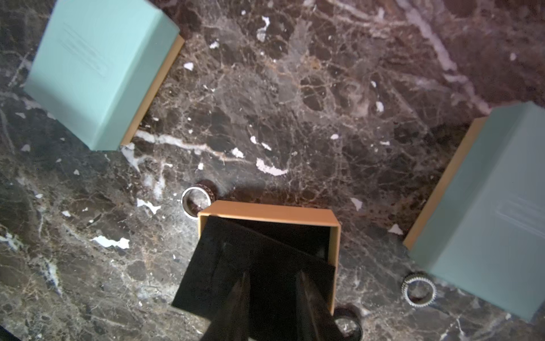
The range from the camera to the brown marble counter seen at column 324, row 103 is 11.4 centimetres.
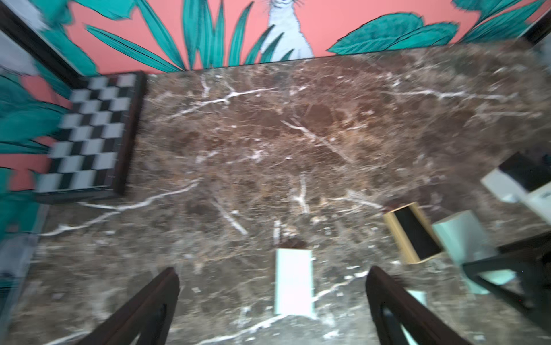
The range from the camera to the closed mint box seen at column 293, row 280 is 28.2 centimetres.
